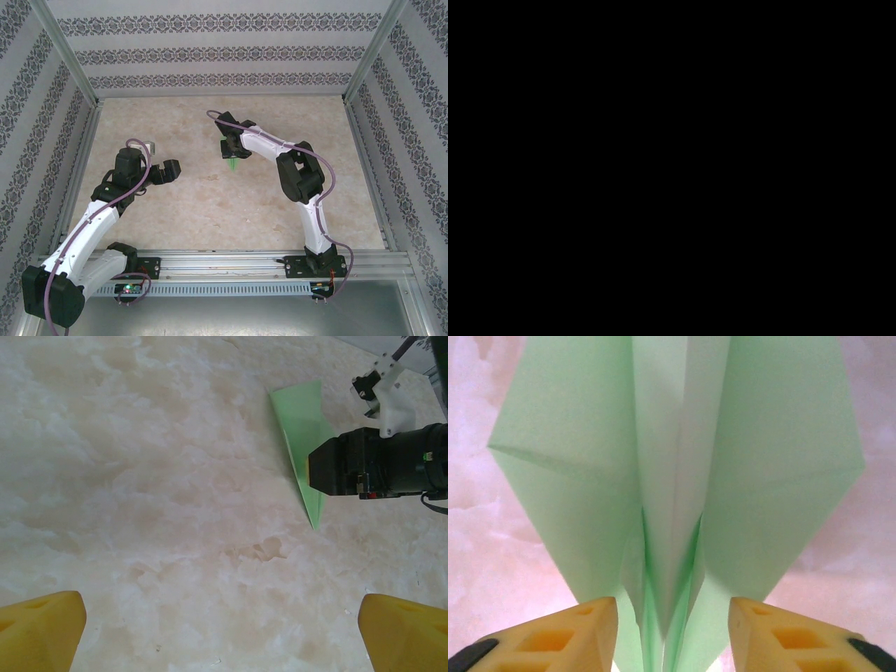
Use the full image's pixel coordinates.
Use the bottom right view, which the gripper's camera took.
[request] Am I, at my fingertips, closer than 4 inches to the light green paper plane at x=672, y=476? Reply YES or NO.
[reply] YES.
